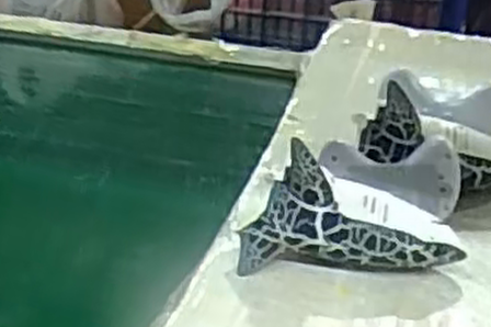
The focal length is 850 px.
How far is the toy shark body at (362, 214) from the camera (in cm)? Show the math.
Opposite edges: (237, 258), (466, 255)
Real size ≈ 17.3 cm
Size in the image = √((466 − 237)² + (258 − 255)²) = 229 px
Depth = focal length × real size ÷ size in the image = 850 × 17.3 ÷ 229 = 64.2 cm
